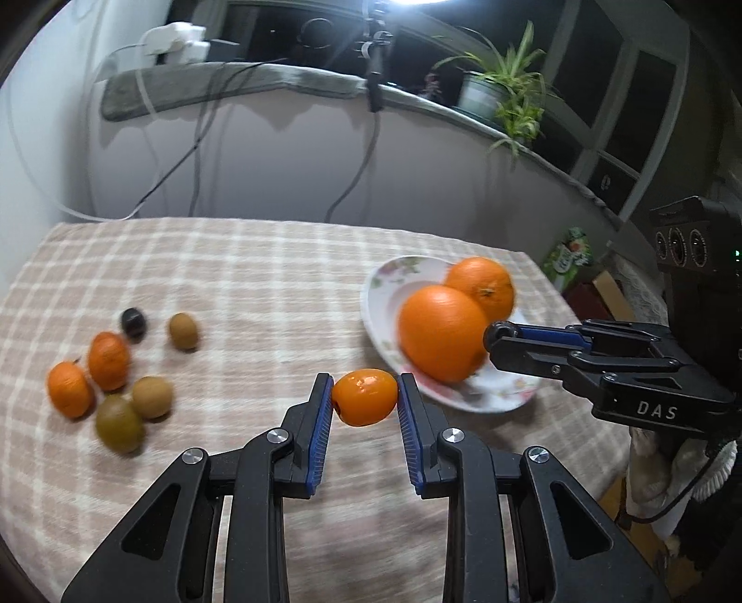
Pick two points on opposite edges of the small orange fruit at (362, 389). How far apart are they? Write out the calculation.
True size ≈ 2.3 cm
Endpoints: (358, 369), (371, 425)
Size in the image = √((371 − 358)² + (425 − 369)²) = 57 px
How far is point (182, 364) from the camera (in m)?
0.167
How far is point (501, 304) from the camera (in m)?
0.230
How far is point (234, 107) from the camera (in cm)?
31.5
